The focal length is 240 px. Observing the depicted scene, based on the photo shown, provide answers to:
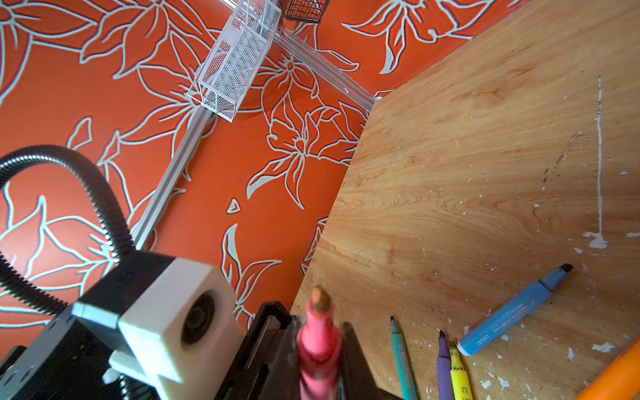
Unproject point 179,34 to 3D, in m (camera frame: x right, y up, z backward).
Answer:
(-0.368, 0.406, -0.627)

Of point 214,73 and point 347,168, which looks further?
point 347,168

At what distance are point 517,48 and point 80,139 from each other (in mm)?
874

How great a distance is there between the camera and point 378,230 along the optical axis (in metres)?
0.478

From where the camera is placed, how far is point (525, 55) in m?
0.343

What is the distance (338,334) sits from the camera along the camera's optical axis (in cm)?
7.7

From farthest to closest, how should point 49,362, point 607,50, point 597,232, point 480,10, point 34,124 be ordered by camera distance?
1. point 34,124
2. point 480,10
3. point 607,50
4. point 597,232
5. point 49,362

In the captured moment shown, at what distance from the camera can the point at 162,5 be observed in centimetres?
61.5

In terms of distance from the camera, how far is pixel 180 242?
623 millimetres

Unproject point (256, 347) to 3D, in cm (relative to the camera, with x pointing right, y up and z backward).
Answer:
(-3.8, -8.2, -14.6)

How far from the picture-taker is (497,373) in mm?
224

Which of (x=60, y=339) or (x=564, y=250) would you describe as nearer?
(x=60, y=339)

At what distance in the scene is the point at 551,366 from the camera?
196 mm

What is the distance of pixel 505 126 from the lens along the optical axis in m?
0.325

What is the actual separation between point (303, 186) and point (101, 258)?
0.521 m

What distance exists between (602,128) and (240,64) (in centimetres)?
61.2

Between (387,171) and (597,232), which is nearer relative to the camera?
(597,232)

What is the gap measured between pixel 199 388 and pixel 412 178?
1.397 feet

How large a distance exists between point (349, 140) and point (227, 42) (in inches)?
17.13

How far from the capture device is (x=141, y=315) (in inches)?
3.27

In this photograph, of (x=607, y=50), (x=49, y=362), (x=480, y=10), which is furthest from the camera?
(x=480, y=10)

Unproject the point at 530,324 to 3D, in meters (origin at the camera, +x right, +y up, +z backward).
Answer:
(0.190, -0.104, -0.218)

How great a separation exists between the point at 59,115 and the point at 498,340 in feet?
2.856
